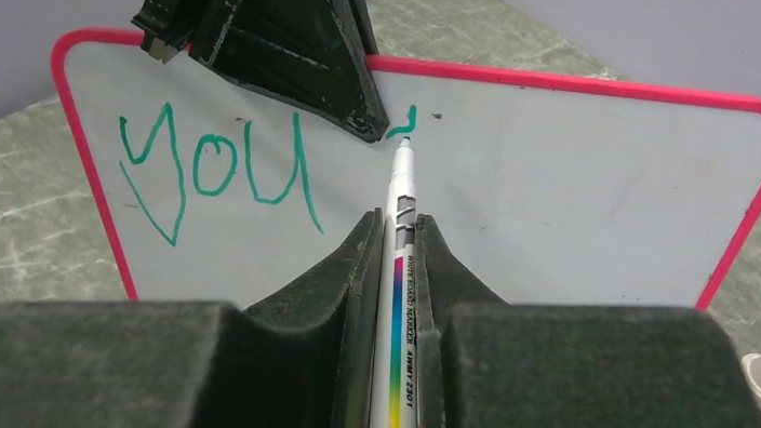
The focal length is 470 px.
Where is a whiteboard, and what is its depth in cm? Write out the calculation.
Location: (596, 182)
Edges: (82, 159), (751, 226)
Size in pixels = √((751 − 82)² + (226 − 159)²) = 672 px
True size ≈ 35.1 cm
Depth = focal length × true size / size in pixels = 470 × 35.1 / 672 = 24.5 cm
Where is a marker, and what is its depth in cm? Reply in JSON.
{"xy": [391, 340], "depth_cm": 11.0}
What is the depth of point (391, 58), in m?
0.208
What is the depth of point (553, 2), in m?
0.630
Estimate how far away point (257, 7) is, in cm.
17.8
